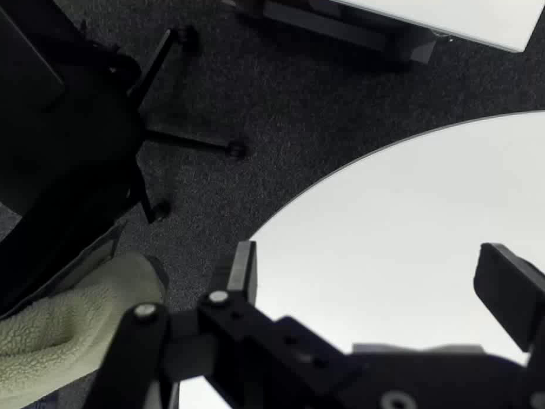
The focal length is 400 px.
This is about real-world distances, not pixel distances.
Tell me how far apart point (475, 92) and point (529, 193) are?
74.7 centimetres

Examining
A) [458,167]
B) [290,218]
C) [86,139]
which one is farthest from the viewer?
[86,139]

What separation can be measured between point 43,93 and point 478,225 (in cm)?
68.2

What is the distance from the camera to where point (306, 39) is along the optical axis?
3.990 feet

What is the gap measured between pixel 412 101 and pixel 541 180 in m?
0.740

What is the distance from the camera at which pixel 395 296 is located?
0.627m

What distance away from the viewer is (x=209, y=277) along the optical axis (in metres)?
1.537

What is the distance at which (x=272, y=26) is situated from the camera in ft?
4.016

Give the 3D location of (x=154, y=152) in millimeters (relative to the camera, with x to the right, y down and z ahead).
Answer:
(-411, -181, 1427)

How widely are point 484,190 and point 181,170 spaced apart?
1071 mm

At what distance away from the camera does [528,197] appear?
21.24 inches

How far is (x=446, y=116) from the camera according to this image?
1202 millimetres

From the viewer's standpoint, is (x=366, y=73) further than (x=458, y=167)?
Yes

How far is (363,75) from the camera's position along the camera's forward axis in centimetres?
121.4

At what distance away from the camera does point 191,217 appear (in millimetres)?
1474

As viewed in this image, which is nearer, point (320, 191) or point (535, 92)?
point (320, 191)

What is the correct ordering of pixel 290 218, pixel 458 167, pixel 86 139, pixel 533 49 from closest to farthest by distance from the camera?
pixel 458 167, pixel 290 218, pixel 86 139, pixel 533 49

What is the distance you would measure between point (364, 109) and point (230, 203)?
1.817ft

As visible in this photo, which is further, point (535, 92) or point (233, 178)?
point (233, 178)

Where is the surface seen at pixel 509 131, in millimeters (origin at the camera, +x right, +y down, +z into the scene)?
(312, -96, 520)

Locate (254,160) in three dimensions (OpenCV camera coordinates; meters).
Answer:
(-0.058, -0.148, 1.361)

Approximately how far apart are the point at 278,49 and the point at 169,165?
0.544 metres

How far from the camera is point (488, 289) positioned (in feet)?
0.497
